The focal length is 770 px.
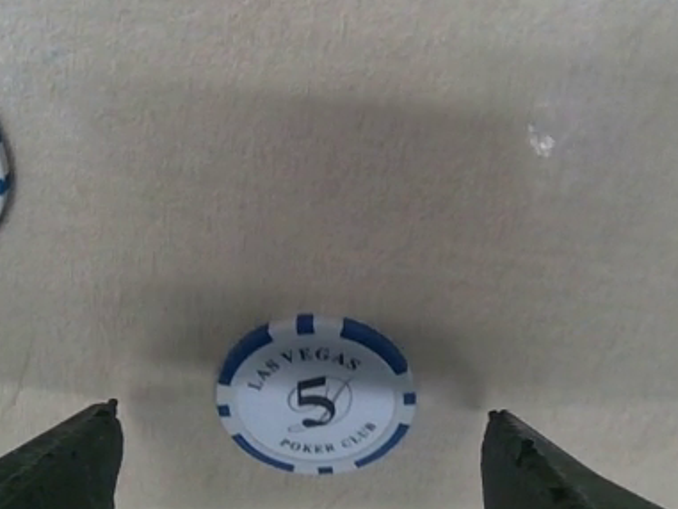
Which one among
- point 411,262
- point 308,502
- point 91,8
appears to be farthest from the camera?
point 308,502

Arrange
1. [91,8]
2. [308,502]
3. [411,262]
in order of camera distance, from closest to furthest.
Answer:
[91,8], [411,262], [308,502]

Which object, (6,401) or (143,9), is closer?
(143,9)

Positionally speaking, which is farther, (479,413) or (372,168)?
(479,413)

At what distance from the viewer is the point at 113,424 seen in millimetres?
138

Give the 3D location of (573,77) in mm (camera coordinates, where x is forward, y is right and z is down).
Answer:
(121, 37, -28)

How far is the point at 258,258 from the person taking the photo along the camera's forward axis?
0.454 ft

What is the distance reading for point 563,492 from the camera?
9.8 centimetres

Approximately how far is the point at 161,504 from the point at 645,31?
0.449 feet

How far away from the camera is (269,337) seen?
14.7cm

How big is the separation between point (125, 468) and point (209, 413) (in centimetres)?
2.6

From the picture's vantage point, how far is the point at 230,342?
0.148m

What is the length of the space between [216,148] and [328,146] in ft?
0.061

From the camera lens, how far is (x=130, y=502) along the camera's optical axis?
17.1cm

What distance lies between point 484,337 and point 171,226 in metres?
0.062

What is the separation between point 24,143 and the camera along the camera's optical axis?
5.03 inches

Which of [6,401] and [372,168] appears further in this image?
[6,401]

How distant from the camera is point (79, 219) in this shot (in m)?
0.135

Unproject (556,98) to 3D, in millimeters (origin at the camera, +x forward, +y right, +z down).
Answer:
(123, 35, -25)

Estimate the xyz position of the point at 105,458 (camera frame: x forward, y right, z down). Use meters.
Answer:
(0.135, -0.042, 0.037)

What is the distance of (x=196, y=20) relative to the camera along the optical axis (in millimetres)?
118

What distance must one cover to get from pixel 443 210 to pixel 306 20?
39mm

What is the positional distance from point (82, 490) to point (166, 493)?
0.051 m
